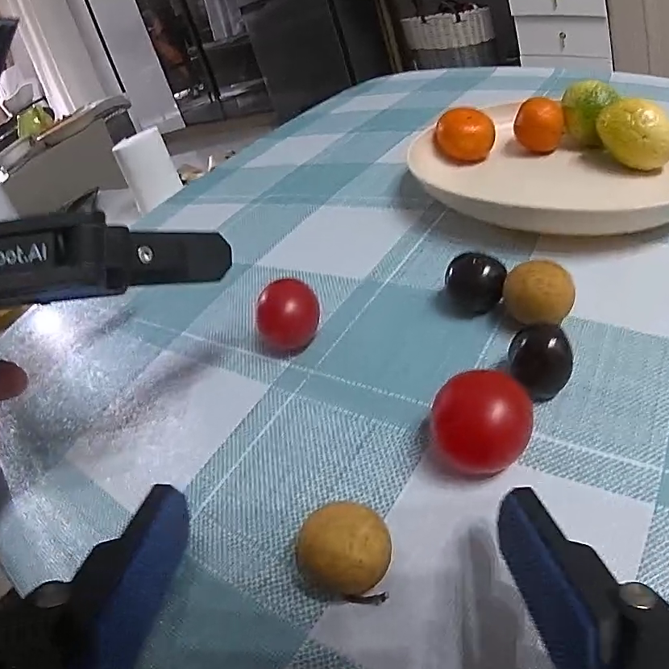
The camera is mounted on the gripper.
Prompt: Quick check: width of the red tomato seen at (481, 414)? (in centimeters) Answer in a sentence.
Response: The red tomato seen at (481, 414) is approximately 2.7 centimeters in width.

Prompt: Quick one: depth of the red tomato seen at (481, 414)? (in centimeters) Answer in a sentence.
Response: From the lens, the red tomato seen at (481, 414) is about 12.3 centimeters away.

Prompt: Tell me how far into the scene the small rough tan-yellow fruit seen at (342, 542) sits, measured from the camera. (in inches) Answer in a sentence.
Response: Seen from the camera, the small rough tan-yellow fruit seen at (342, 542) lies at a depth of 4.3 inches.

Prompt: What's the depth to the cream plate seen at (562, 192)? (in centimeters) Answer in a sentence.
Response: The camera is separated from the cream plate seen at (562, 192) by 23.6 centimeters.

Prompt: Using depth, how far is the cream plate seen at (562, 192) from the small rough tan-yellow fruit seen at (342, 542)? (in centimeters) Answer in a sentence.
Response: The straight-line distance between the cream plate seen at (562, 192) and the small rough tan-yellow fruit seen at (342, 542) is 22.0 centimeters.

